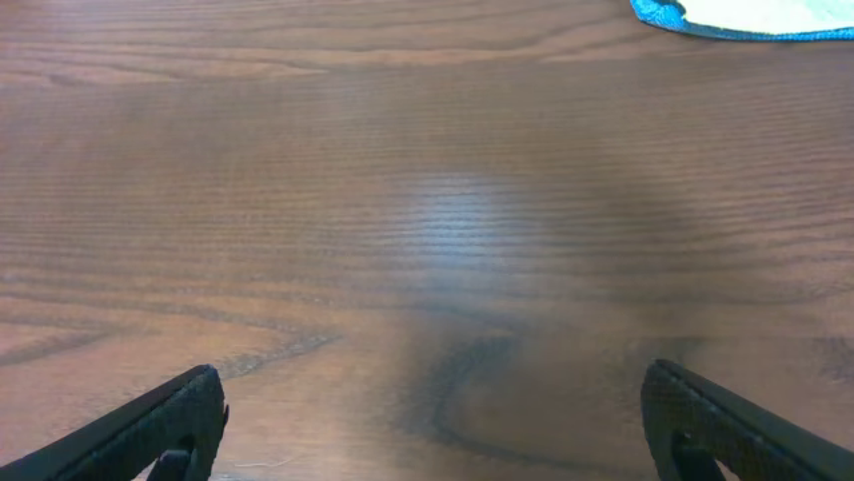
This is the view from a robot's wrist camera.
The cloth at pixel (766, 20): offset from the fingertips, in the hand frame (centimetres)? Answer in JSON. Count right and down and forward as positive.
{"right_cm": 21.0, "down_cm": -8.3, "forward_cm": 22.5}
